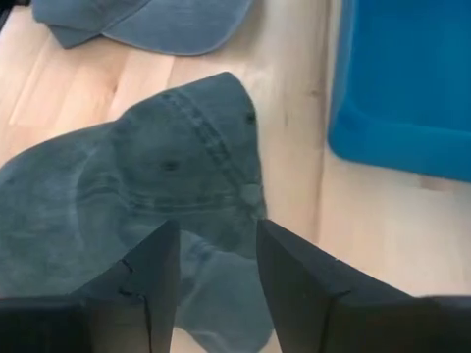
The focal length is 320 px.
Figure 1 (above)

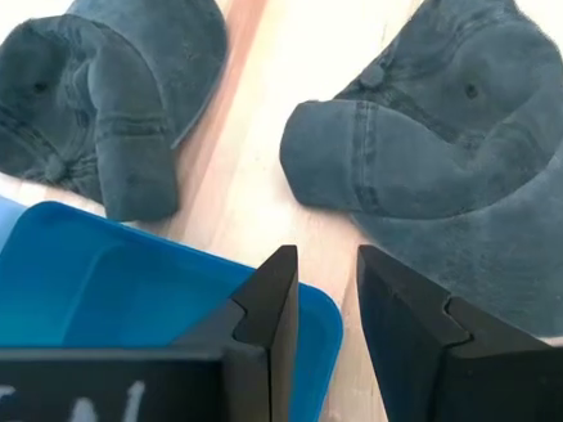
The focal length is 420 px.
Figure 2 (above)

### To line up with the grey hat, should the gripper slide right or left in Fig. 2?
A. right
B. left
A. right

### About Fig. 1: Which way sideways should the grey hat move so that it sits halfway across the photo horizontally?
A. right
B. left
A. right

